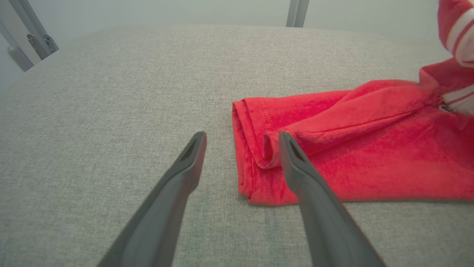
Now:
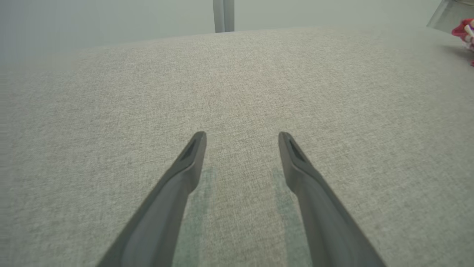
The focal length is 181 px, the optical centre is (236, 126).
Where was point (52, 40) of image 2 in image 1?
[158, 16]
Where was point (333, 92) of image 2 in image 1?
[388, 74]
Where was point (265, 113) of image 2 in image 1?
[338, 75]
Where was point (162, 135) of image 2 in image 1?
[272, 74]
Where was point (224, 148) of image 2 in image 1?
[311, 87]
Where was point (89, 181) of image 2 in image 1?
[234, 86]
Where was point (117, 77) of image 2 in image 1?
[236, 42]
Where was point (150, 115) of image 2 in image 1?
[262, 64]
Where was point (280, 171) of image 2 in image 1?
hidden
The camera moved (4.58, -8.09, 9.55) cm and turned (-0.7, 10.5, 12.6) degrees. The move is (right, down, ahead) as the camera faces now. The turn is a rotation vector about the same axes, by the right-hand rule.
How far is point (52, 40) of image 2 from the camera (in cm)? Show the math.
Match in image 1: (158, 16)
Lens distortion: too large to triangulate
Depth ~ 48.4 cm
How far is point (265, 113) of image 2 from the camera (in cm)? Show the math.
Match in image 1: (338, 75)
Lens distortion: small
Corrected for the turn = (338, 75) rotated by (0.7, -10.5, -12.6) degrees = (286, 60)
Disparity in y = 60 - 113 = -53 px
Pixels from centre = 60 - 126 = -66 px
Depth = (focal length * move down - pixels from centre * move ahead) / disparity = (181 * (-8.09) - (-66) * 9.55) / (-53) = (-1464.29 - (-630.3)) / (-53) = -833.99 / (-53) = 15.7 cm
